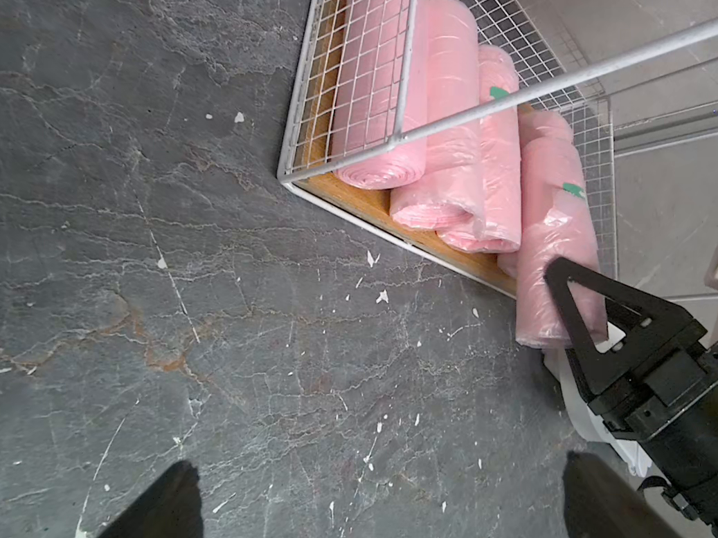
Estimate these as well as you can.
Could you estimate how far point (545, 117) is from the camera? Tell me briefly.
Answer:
Around 356 mm.
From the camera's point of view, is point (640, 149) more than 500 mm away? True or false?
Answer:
true
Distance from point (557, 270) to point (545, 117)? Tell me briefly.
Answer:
roughly 132 mm
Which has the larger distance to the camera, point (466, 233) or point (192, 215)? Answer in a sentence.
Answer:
The more distant is point (466, 233).
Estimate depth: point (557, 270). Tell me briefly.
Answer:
Around 294 mm.
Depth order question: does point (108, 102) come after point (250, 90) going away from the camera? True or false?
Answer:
false
